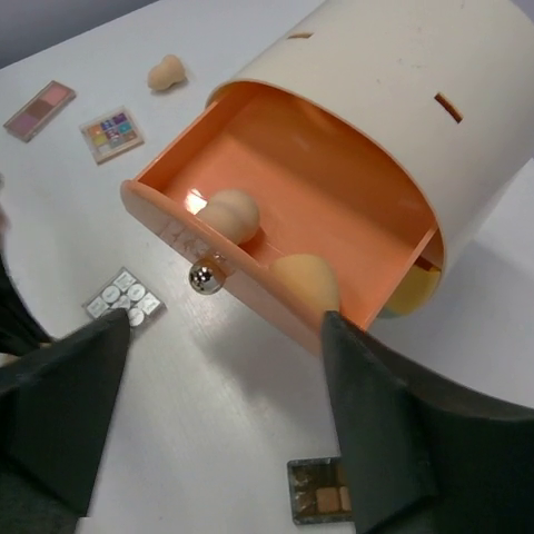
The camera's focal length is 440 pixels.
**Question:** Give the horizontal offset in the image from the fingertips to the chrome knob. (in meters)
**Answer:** 0.015 meters left

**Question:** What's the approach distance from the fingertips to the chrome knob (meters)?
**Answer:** Roughly 0.083 meters

